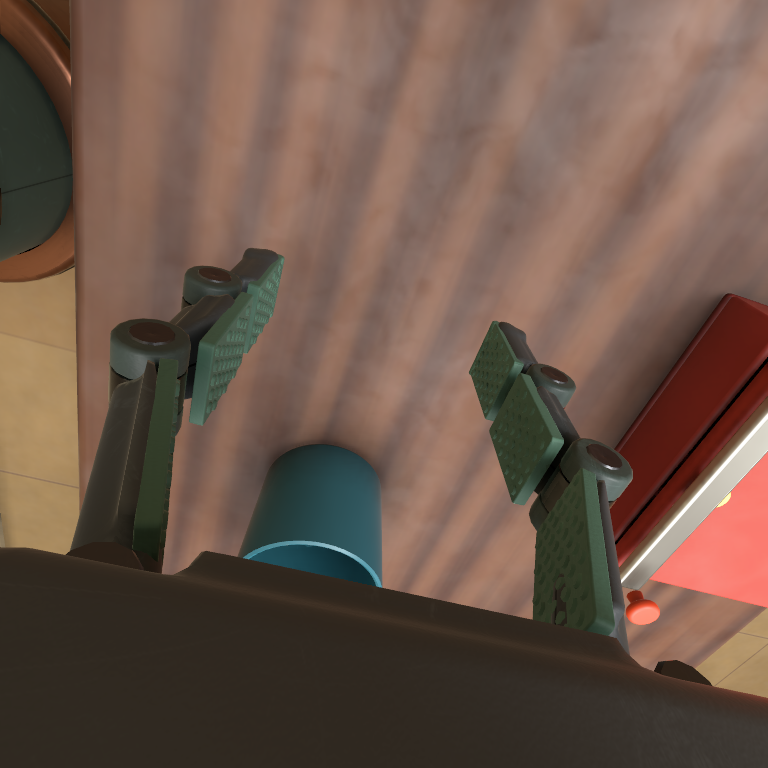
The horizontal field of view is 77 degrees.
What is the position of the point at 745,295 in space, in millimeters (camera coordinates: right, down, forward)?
(210, -52, 282)

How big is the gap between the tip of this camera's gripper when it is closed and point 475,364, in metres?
0.043

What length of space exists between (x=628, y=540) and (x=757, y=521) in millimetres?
73

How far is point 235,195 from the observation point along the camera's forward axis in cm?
25.6

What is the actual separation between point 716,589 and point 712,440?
5.02 inches

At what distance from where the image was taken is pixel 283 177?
0.251m

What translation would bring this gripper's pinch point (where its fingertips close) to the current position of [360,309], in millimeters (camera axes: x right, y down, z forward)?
(-13, -28, 119)

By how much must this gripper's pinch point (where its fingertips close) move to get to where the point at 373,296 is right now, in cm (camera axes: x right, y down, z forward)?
(-0.5, -3.5, 11.5)

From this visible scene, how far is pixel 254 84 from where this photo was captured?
0.755 feet

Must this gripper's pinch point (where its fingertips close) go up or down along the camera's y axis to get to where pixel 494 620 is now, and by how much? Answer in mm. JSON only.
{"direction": "down", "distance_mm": 44}

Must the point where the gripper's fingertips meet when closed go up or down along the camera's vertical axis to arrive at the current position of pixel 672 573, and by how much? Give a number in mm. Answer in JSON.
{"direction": "down", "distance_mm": 140}

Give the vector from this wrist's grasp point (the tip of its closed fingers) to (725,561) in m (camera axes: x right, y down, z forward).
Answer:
(0.219, 0.129, 0.140)

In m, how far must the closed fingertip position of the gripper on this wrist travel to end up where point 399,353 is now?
0.135

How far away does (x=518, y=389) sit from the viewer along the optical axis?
0.484 feet

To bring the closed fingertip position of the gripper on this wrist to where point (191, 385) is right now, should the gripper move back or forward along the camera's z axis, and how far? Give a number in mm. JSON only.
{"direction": "back", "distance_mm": 44}

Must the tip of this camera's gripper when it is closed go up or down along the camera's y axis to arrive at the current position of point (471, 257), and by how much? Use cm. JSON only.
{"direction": "up", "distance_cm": 5.5}

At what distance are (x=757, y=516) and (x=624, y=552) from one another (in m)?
0.077

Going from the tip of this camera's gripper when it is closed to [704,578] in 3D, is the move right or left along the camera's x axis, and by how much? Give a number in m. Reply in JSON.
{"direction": "right", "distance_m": 0.211}

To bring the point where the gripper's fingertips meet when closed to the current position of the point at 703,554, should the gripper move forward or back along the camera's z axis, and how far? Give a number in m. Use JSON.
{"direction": "forward", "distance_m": 0.137}

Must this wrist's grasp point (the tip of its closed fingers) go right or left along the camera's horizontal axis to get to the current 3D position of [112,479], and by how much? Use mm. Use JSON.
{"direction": "left", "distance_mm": 43}
